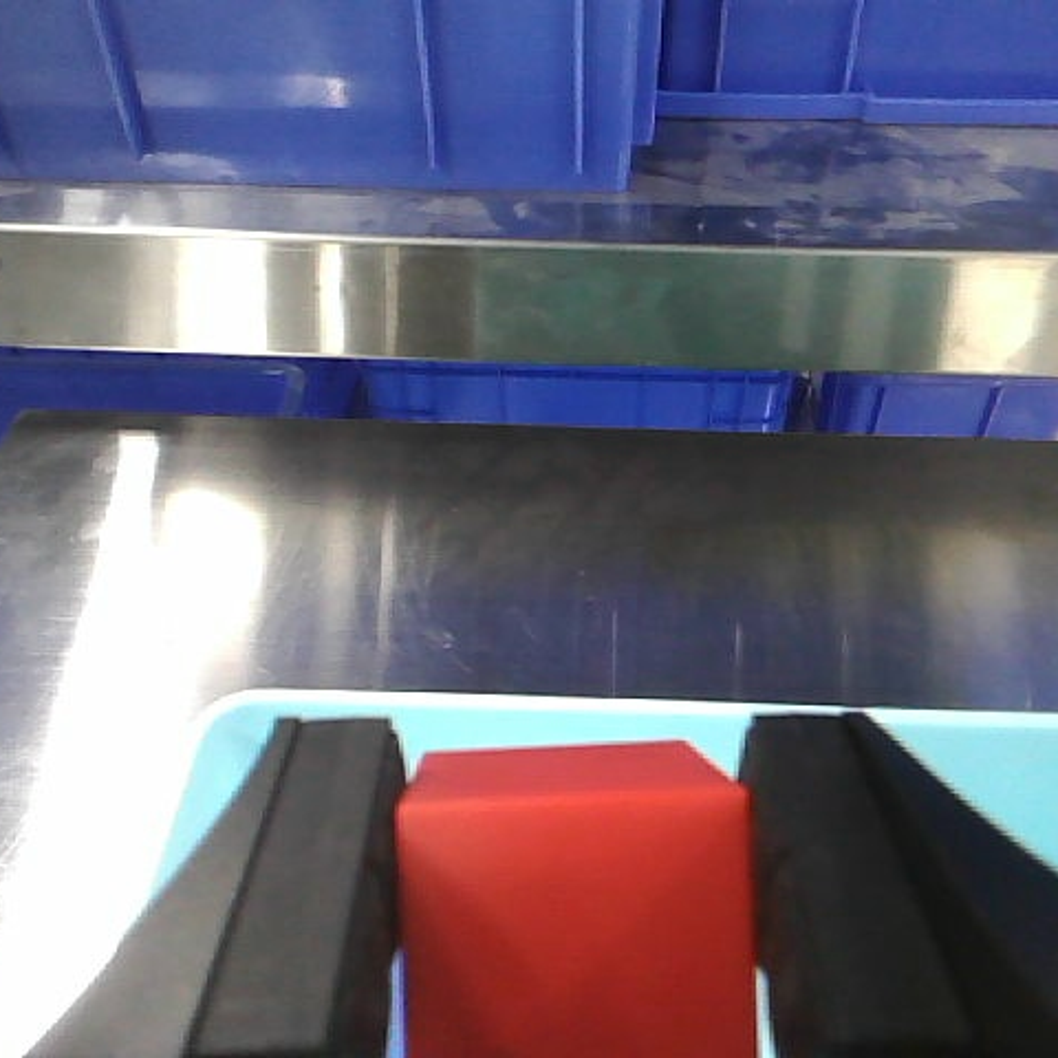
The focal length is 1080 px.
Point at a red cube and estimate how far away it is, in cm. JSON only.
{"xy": [578, 880], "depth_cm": 9.8}
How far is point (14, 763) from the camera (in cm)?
38.0
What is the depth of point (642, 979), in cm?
9.8
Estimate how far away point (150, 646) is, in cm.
42.0
